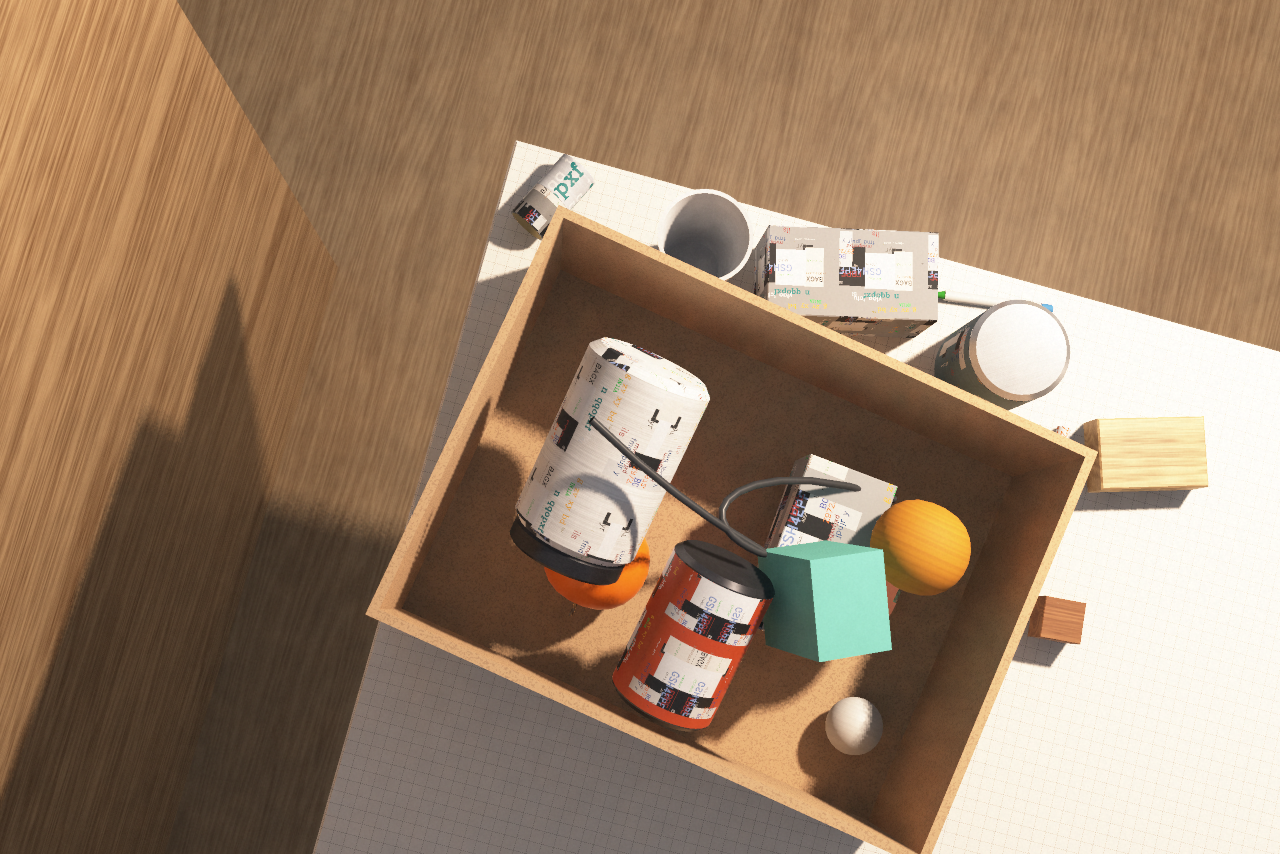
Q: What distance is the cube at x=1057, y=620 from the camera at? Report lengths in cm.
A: 120 cm
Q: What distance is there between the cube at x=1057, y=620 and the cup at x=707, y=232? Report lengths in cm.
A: 40 cm
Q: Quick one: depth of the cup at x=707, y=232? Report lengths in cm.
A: 121 cm
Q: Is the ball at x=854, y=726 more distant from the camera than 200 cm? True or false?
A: false
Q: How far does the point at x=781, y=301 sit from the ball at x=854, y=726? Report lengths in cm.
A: 32 cm
